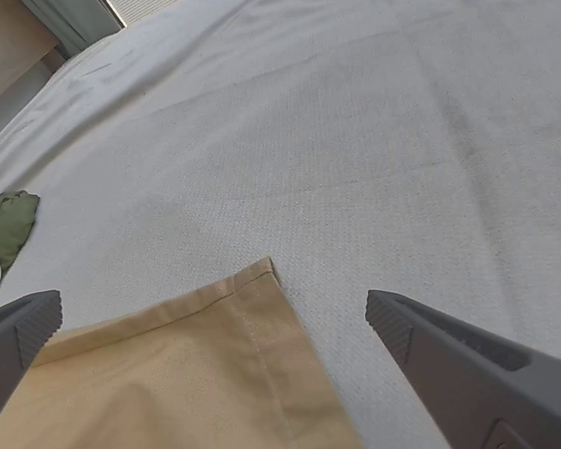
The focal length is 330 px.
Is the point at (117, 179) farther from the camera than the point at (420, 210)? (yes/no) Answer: yes
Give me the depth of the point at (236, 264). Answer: approx. 18.2 centimetres
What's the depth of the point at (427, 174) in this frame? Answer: approx. 16.4 centimetres
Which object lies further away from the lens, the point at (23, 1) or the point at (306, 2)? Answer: the point at (23, 1)
